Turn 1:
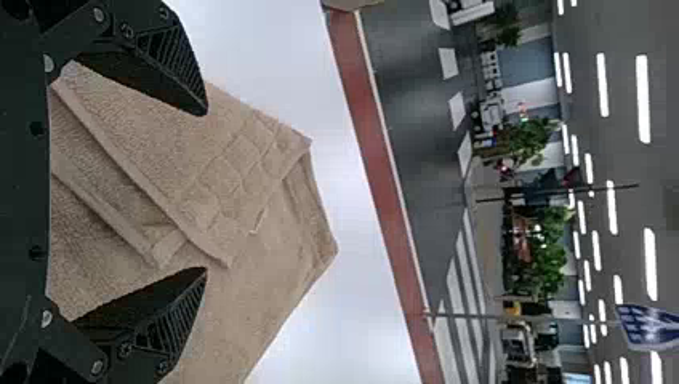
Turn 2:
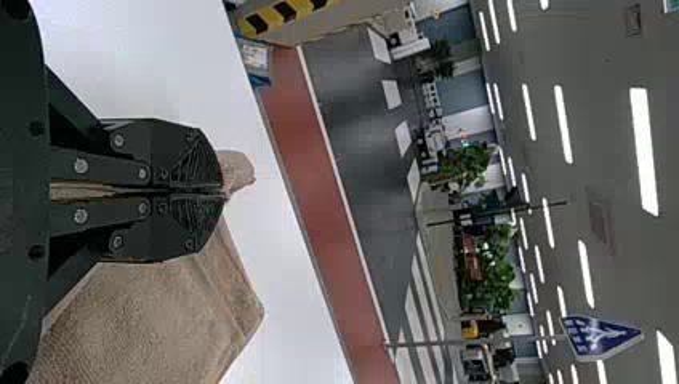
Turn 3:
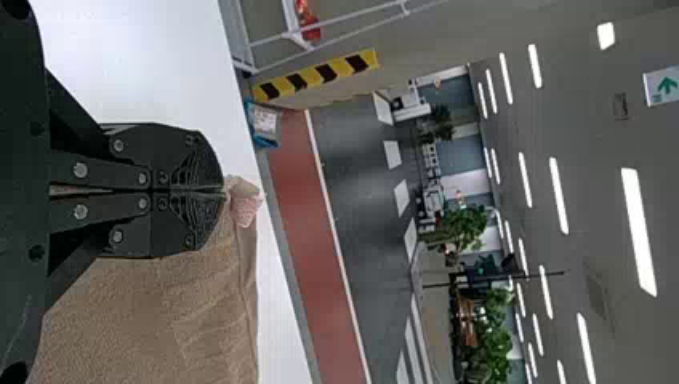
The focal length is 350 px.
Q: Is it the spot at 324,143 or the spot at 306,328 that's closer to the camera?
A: the spot at 306,328
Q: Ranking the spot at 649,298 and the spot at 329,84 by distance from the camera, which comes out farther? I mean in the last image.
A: the spot at 649,298
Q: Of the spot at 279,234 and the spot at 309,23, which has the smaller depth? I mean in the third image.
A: the spot at 309,23
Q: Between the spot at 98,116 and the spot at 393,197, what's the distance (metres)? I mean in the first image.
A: approx. 3.0m
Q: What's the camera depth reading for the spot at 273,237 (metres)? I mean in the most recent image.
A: approx. 0.5m
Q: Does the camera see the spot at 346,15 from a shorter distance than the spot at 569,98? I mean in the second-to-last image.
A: yes
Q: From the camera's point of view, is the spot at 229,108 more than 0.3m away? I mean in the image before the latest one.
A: yes
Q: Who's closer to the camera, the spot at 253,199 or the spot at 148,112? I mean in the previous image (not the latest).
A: the spot at 148,112
